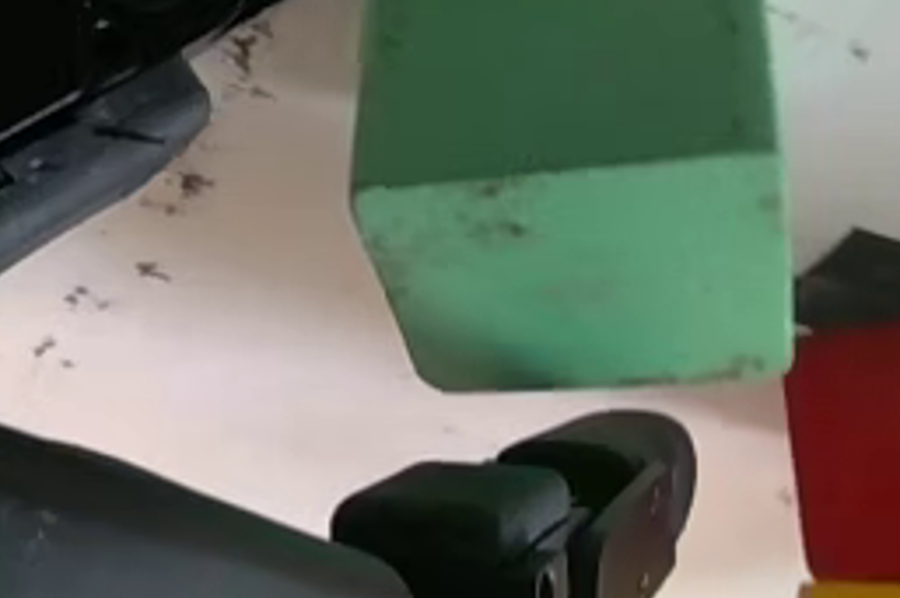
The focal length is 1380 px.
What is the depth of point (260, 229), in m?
0.241
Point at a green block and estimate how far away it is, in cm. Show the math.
Position in the image: (565, 145)
Opposite edges: (355, 156), (776, 109)
Apparent span = √((776 − 355)² + (156 − 109)²) = 424 px
True span ≈ 4.9 cm
Distance from the camera = focal length × true span / apparent span = 1380 × 4.9 / 424 = 15.9 cm
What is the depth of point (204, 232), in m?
0.245
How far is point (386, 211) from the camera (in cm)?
16.7
